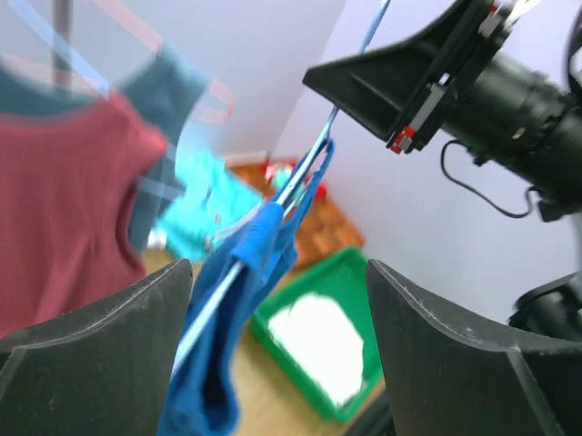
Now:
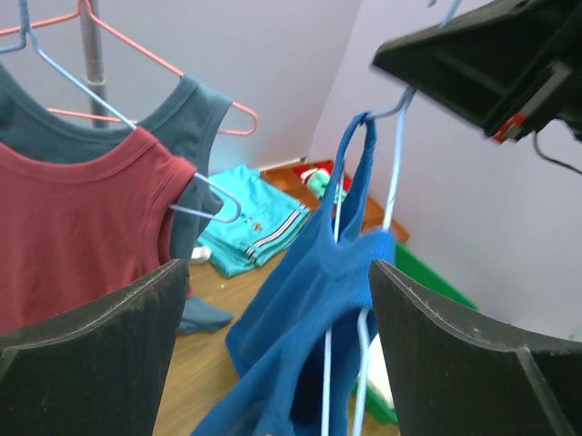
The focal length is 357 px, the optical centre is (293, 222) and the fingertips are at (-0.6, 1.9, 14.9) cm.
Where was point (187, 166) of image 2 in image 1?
[156, 144]
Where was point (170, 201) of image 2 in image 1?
[134, 178]
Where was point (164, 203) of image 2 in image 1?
[128, 179]
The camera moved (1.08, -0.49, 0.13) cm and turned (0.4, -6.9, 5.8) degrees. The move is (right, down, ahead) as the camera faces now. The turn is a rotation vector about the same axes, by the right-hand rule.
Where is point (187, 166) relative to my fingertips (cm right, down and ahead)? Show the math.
Same point in image 1: (156, 144)
Lens distortion: small, but there's too little parallax to triangulate reliably
Depth ≈ 33.6 cm
Right of the camera = (x − centre x) × depth ÷ focal length = (187 − 293) × 33.6 ÷ 357 = -10.0 cm
Down from the camera = (y − centre y) × depth ÷ focal length = (166 − 222) × 33.6 ÷ 357 = -5.3 cm
From the fingertips = (right, down, depth) − fingertips = (-10.0, -5.3, 33.6) − (-0.6, 1.9, 14.9) = (-9.4, -7.2, 18.7) cm
Between the fingers? no
